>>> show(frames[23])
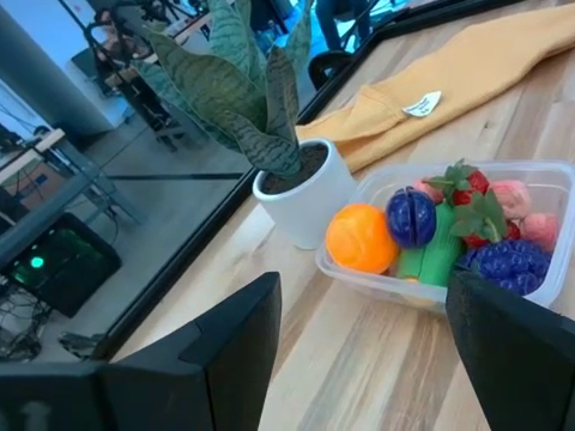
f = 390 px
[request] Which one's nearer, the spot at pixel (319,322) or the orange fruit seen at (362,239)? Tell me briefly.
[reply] the orange fruit seen at (362,239)
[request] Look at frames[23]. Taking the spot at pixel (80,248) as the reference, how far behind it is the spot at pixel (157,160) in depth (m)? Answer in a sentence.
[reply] The gap is 1.48 m.
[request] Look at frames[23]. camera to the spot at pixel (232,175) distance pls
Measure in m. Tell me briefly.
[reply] Looks like 2.93 m.
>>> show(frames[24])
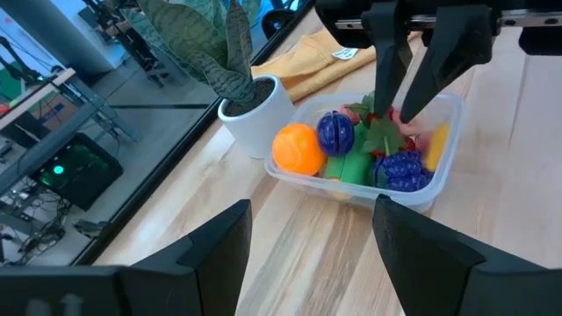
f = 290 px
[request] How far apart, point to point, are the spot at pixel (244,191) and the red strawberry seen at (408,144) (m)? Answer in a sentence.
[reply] I'd say 0.21 m.
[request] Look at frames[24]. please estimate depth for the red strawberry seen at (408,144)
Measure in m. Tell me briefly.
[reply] Somewhere near 0.26 m.
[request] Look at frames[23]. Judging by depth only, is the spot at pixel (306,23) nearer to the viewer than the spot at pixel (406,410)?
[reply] no
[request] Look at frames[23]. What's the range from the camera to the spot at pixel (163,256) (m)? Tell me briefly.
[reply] Roughly 2.57 m.
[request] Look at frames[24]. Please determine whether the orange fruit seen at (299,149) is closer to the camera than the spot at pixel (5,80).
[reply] yes
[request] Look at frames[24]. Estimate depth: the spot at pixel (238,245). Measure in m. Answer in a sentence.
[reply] That's 0.09 m.
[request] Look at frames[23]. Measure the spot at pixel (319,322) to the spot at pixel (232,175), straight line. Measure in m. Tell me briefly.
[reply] Roughly 2.66 m.
